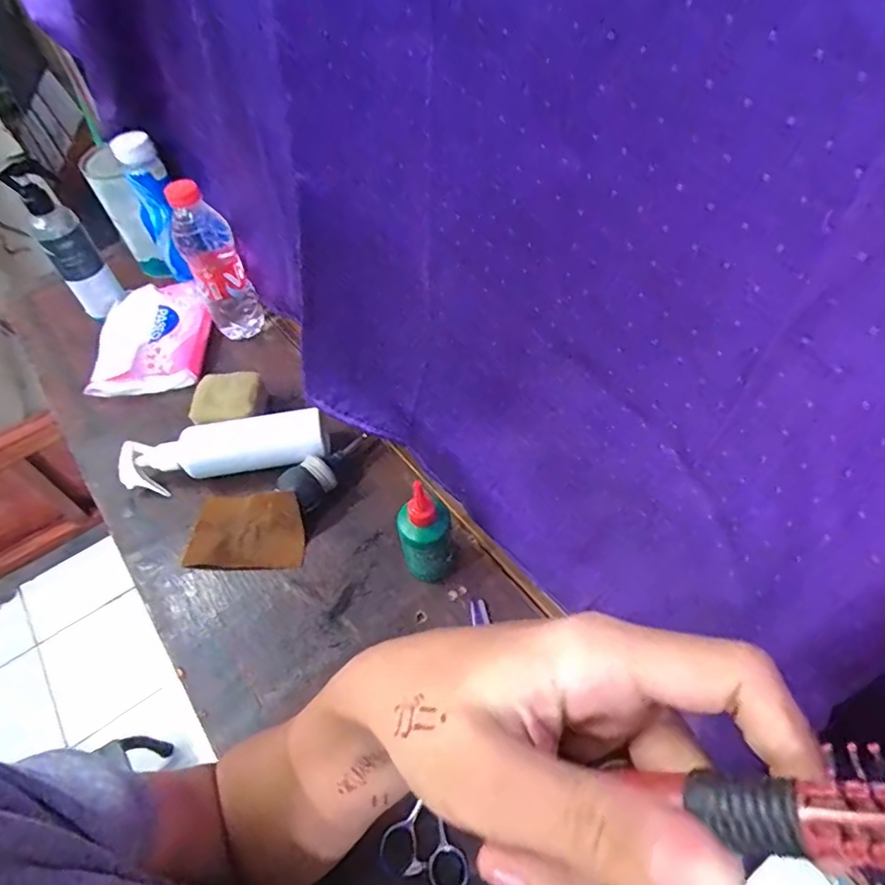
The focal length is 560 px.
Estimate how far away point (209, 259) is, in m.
0.585
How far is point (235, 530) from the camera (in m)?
0.483
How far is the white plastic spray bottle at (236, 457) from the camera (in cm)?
54.0
